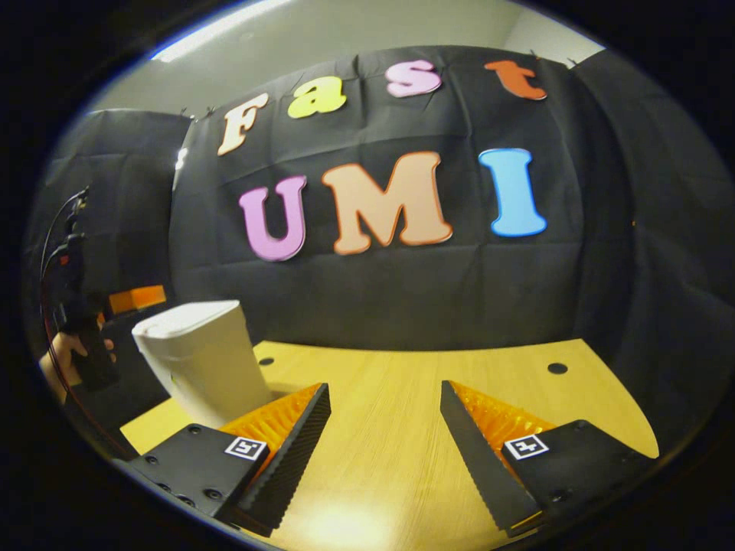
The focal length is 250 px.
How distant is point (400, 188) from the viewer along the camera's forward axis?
2.111 ft

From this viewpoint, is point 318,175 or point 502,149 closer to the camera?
point 502,149

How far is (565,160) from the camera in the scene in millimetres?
479

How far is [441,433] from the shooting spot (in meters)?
0.344

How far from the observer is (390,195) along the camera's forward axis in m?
0.655

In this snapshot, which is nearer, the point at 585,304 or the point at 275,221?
the point at 585,304

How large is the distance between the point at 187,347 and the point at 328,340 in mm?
552

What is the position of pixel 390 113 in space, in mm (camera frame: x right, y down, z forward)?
(56, -549, 604)

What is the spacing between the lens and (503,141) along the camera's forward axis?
1.739 ft

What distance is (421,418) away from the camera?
1.300 ft

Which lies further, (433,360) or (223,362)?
(433,360)

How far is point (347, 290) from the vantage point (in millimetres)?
749

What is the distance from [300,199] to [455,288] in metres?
0.546

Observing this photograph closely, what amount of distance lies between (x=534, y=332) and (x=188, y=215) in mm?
1442

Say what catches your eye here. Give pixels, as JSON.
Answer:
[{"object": "light strip", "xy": [219, 27]}]

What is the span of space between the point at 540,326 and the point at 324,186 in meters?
0.788

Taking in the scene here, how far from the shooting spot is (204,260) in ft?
3.054

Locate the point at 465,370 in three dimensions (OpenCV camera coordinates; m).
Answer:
(0.241, 0.260, 0.549)
